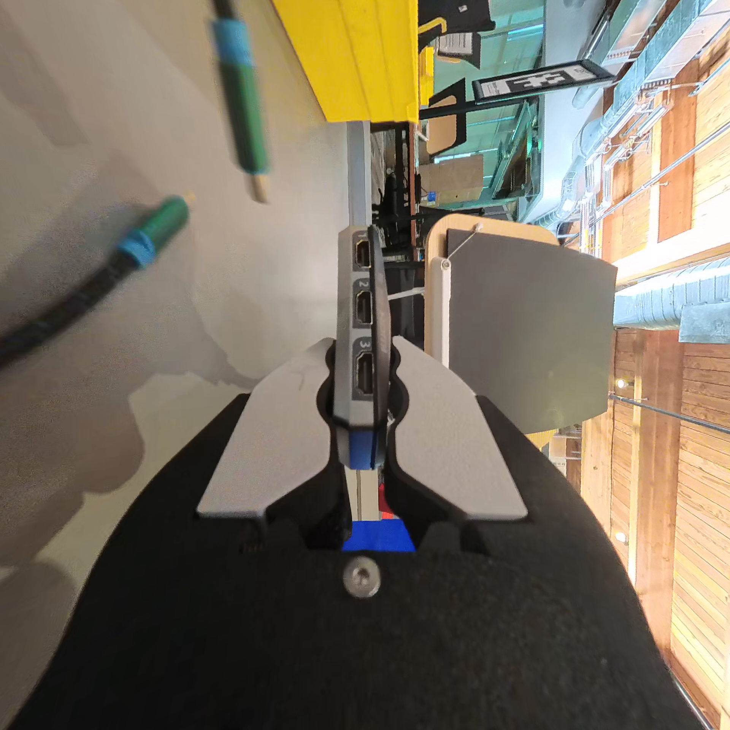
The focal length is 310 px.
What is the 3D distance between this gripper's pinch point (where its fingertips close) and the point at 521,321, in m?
0.392

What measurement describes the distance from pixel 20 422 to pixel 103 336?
36mm

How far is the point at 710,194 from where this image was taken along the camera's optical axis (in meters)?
3.006

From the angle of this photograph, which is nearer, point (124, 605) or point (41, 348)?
point (124, 605)

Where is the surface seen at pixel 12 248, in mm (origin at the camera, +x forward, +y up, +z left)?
(87, 33, 100)

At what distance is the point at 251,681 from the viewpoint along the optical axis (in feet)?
0.129

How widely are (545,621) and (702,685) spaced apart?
5.644m

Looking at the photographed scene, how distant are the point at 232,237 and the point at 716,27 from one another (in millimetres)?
4598

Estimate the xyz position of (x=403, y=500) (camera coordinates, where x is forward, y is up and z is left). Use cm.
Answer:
(7.1, -3.1, -0.9)

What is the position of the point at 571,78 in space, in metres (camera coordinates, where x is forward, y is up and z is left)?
(0.784, 0.732, -0.528)

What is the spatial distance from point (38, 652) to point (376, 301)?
15.0 centimetres

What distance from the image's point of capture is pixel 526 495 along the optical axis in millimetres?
66

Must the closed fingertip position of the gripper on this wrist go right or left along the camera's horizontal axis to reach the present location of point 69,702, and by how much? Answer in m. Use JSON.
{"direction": "left", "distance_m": 0.038}

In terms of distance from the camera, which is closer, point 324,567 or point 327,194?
point 324,567

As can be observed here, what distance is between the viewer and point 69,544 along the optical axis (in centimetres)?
9.9

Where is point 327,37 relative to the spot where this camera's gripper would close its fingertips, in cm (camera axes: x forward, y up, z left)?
(10.9, 26.0, 3.0)

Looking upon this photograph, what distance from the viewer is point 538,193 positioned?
468.6 centimetres

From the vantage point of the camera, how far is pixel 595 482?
185.92 inches

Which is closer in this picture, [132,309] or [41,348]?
[41,348]

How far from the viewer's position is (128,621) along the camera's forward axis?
0.155 ft

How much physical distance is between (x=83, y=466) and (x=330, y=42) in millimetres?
346

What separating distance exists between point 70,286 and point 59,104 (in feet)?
0.189

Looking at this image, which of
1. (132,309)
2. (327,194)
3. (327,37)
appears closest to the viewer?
(132,309)

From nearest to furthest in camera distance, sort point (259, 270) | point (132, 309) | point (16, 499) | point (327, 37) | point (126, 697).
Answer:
point (126, 697), point (16, 499), point (132, 309), point (259, 270), point (327, 37)

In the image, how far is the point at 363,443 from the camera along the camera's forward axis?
0.312 feet

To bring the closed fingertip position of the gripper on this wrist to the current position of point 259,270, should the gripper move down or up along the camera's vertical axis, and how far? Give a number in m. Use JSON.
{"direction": "up", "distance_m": 0.055}

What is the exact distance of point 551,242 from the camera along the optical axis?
475mm
